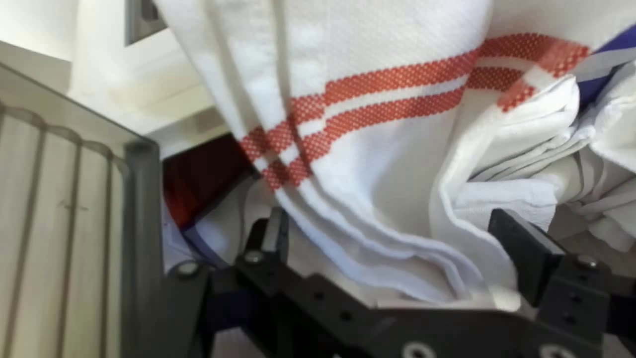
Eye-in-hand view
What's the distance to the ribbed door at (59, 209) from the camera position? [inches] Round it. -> Roughly 5 inches from the viewpoint.
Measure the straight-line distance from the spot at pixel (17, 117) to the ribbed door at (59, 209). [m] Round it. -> Approximately 0.03 meters.
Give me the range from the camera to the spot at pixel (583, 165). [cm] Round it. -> 23 centimeters from the camera.
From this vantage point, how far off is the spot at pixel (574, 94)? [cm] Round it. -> That's 20 centimeters.
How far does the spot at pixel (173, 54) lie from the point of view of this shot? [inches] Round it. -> The depth is 7 inches.
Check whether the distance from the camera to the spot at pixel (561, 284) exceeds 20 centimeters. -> no
